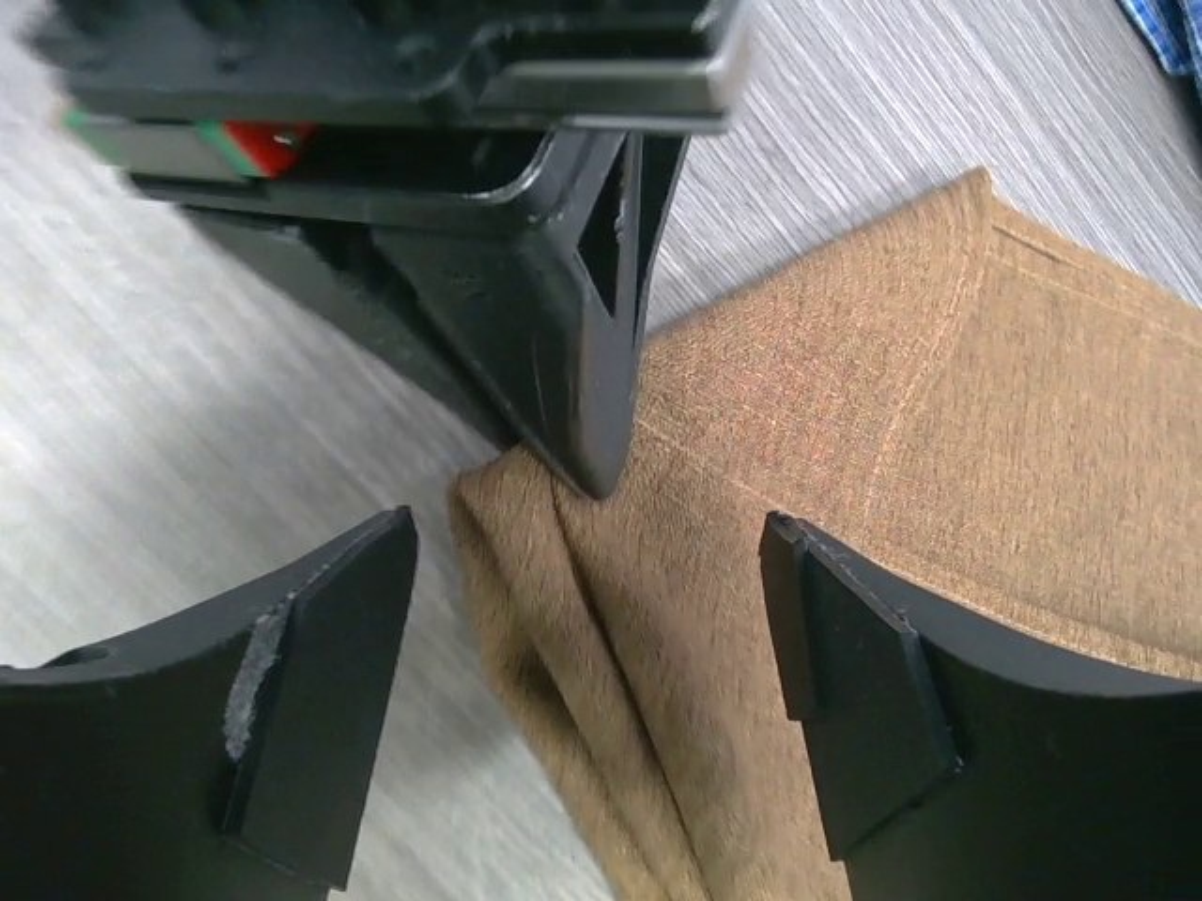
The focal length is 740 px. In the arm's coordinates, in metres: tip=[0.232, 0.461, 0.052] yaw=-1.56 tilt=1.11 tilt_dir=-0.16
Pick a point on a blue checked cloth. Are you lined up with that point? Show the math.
Blue checked cloth: at (1171, 47)
Where the gripper would land, going straight down: (564, 544)
Gap right in the image ≈ 0.241 m
Gap up in the image ≈ 0.200 m
Image right, in the arm's axes = (cos(yaw), sin(yaw)) = (cos(-1.56), sin(-1.56)) = (0.011, -1.000)
Image up, in the arm's axes = (-sin(yaw), cos(yaw)) = (1.000, 0.011)
Move = gap right × image right + gap up × image up = 0.241 × (0.011, -1.000) + 0.200 × (1.000, 0.011) = (0.203, -0.239) m
Target = tip + move = (0.232, 0.461) + (0.203, -0.239) = (0.435, 0.222) m
Length of the move = √(0.203² + (-0.239)²) = 0.314 m
Lined up (within 0.02 m)? 0.314 ≥ 0.02, so no
